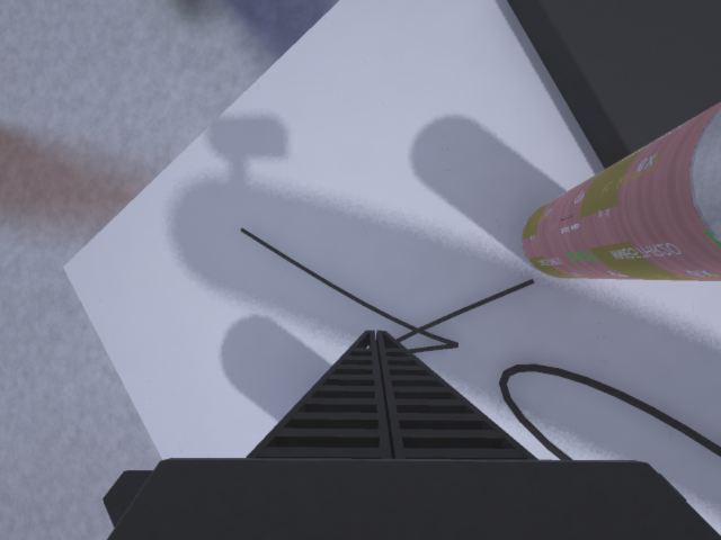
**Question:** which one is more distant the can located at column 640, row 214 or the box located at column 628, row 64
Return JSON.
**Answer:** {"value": "box"}

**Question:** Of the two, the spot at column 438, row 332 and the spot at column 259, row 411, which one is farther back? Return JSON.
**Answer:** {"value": "spot at column 259, row 411"}

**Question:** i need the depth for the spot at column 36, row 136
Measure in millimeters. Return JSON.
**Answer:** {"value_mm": 1486}

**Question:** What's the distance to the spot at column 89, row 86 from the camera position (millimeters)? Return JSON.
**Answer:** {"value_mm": 1410}

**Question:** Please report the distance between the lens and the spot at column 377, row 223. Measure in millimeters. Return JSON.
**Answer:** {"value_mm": 220}

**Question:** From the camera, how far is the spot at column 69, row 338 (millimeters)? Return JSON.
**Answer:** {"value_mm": 1408}

